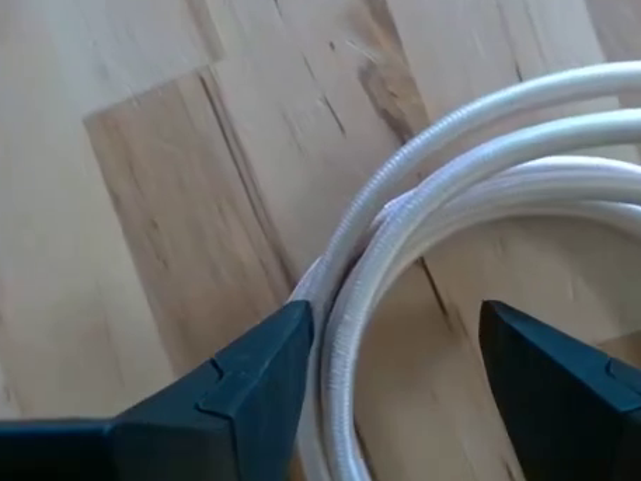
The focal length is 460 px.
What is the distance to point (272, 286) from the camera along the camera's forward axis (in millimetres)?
116

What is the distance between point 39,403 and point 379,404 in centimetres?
9.2

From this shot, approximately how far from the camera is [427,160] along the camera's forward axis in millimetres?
108

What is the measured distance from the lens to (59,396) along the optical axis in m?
0.127

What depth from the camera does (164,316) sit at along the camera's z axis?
12.3cm

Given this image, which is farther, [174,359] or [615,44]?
[174,359]

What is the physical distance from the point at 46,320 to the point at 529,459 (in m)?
0.121

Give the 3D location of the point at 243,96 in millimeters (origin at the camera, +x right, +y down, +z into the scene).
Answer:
(-18, -35, 111)

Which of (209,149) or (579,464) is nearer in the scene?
(579,464)

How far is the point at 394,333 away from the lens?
0.118 m

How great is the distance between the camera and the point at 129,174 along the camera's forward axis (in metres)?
0.118

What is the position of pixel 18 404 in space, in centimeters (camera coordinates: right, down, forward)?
(-8.2, 4.5, 13.0)

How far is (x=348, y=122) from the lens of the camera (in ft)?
0.355

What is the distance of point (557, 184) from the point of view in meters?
0.100

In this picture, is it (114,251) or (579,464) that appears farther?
(114,251)

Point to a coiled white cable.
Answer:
(518, 156)

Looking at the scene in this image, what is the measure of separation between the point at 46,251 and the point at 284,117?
7.1cm

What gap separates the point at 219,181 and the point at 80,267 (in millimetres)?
44
